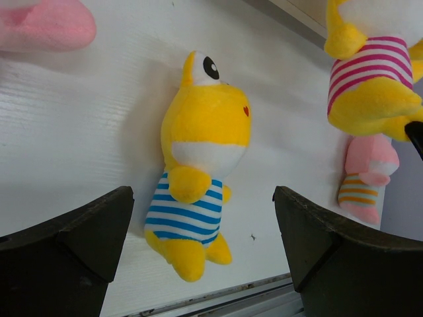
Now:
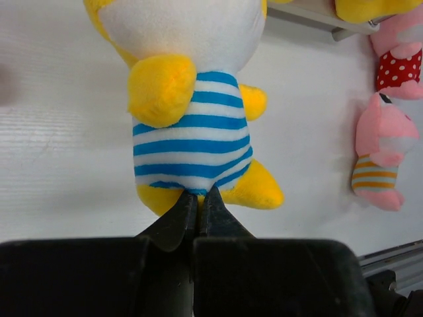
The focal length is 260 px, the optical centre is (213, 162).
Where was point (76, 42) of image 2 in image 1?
[147, 23]
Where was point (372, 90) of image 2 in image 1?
hidden
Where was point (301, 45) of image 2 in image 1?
[320, 67]
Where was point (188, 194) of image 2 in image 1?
moved
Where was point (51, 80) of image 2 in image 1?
[120, 56]
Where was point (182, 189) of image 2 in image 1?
moved
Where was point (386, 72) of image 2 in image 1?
hidden
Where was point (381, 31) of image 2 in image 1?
hidden
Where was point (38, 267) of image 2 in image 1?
on the gripper
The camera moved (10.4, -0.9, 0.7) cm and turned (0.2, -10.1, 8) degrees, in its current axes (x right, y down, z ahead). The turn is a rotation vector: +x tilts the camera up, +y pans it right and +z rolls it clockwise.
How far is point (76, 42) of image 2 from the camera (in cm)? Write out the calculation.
Match in image 1: (147, 23)
Lens distortion: small
Without the rotation = (147, 23) rotated by (-0.2, 10.1, -8) degrees = (176, 36)
Parallax in x = 176 - 76 = 100 px
Pixels from centre = 176 - 213 = -37 px
Depth = (focal length * move right - pixels from centre * move ahead) / parallax = (260 * 10.4 - (-37) * 0.7) / 100 = (2704 - (-25.9)) / 100 = 2729.9 / 100 = 27.3 cm
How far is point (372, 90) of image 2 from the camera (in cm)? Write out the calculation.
Match in image 1: hidden, so can't triangulate
Depth ≈ 51.7 cm
